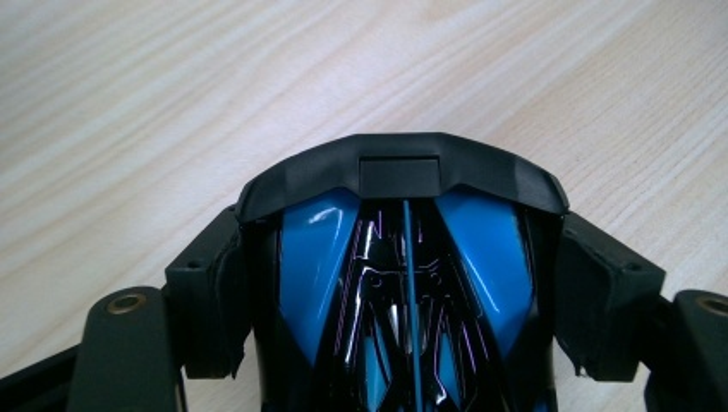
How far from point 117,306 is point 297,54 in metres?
0.114

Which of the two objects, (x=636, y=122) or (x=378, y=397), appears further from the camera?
(x=636, y=122)

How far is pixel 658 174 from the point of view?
0.131 meters

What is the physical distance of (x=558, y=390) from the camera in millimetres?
107

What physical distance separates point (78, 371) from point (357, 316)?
46mm

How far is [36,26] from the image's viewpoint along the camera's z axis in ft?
0.496

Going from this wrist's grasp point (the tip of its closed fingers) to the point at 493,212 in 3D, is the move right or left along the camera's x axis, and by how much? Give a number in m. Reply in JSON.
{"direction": "right", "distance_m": 0.018}

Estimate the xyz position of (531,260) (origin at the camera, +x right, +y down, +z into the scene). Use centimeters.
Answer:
(3.5, 1.1, 7.8)

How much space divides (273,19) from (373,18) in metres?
0.041

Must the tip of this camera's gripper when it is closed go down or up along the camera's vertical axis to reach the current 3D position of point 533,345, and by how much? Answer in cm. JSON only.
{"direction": "down", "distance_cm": 2.1}

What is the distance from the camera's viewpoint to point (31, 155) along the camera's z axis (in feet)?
0.435

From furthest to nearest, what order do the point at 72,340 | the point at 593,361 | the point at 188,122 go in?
the point at 188,122, the point at 72,340, the point at 593,361

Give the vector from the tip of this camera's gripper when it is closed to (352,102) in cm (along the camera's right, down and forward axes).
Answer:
(-1.4, -4.6, 2.6)

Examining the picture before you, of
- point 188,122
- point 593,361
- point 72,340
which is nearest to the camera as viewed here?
point 593,361

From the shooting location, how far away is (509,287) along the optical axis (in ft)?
0.250

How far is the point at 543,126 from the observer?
138 millimetres

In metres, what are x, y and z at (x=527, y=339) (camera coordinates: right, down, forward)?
(0.033, 0.027, 0.075)

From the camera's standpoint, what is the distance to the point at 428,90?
14.2 centimetres

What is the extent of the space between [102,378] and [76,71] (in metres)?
0.144

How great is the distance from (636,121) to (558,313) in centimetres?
10.1

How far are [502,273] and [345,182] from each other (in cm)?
3.7

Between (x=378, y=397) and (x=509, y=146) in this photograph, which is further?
(x=509, y=146)

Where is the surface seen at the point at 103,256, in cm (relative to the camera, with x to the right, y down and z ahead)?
(-8.5, 1.6, 12.1)

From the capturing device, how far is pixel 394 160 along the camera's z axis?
0.076 meters

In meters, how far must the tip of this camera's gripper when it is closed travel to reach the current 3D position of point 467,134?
0.049

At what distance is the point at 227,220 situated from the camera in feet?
0.277

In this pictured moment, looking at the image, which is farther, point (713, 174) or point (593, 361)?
point (713, 174)
